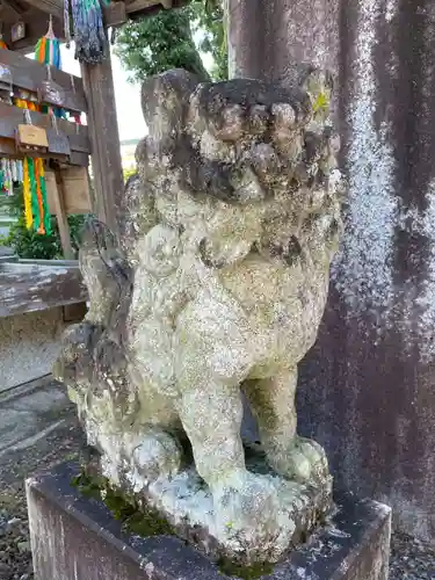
In reality, the hanging paper decoration at column 35, row 188 is 7 cm wide.
The overall length of the stone komainu statue at column 215, row 307 works out to 78 cm.
The physical width of the stone komainu statue at column 215, row 307 comes out to 39 cm.
Of the weathered stone base at column 241, row 537 and the yellow streamer at column 27, row 195, the camera is closer to the weathered stone base.
Measured point to point, the weathered stone base at column 241, row 537 and the hanging paper decoration at column 35, row 188 are 175 cm apart.
Judging from the image, the hanging paper decoration at column 35, row 188 is about 48 cm long.
Of the stone komainu statue at column 215, row 307 and the hanging paper decoration at column 35, row 188, the camera is closer to the stone komainu statue.
